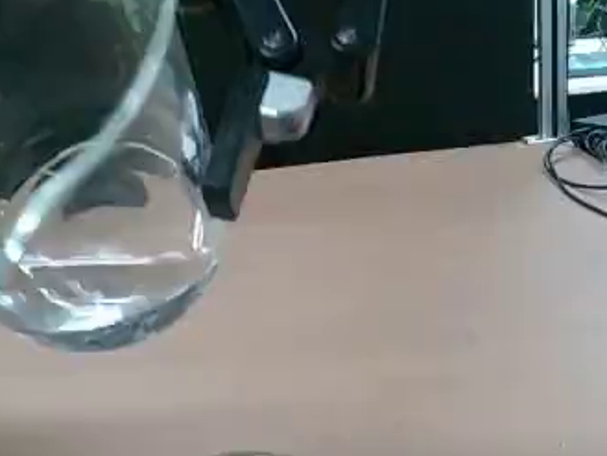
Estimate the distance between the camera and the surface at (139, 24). About 21.6 cm
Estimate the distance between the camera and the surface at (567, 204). About 92.4 cm
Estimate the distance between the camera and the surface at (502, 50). About 128.1 cm
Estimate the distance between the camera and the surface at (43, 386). About 59.3 cm
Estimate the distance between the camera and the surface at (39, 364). About 63.4 cm
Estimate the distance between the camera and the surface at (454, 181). About 109.4 cm
